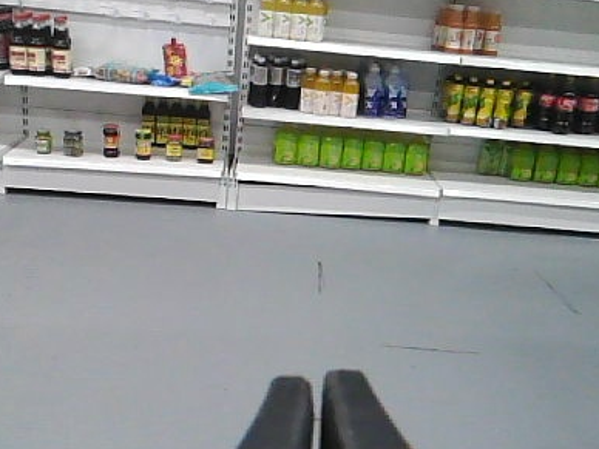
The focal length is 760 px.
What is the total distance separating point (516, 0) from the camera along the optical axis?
334.5 cm

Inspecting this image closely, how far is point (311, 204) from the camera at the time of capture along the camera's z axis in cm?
322.7

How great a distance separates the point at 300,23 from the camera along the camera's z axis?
3.05 metres

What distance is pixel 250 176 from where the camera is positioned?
319.2 centimetres

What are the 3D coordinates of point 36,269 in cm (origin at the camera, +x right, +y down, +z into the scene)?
(-82.9, 14.2, 244.3)

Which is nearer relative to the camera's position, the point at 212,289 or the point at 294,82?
the point at 212,289

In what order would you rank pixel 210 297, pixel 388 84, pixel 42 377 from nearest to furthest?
1. pixel 42 377
2. pixel 210 297
3. pixel 388 84

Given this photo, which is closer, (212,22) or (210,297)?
(210,297)

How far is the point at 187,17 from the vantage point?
3331 millimetres

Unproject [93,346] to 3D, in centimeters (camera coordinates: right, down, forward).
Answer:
(-53.5, 31.9, 200.7)

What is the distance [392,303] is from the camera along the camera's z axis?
2.45 m

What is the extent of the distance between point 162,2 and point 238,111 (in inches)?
21.88

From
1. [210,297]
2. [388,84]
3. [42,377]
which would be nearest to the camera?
[42,377]

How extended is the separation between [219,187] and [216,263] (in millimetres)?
618

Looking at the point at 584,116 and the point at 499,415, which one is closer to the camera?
the point at 499,415

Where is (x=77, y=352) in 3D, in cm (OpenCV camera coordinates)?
(-56.5, 32.9, 197.3)

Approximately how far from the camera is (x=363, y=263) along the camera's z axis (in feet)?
9.06

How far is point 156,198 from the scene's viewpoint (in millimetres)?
3207

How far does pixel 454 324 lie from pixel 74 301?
1140 millimetres

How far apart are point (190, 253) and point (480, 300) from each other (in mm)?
1010

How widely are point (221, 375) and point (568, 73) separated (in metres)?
2.11

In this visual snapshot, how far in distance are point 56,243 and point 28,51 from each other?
87.4 cm

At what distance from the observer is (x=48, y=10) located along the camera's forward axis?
3.30 meters
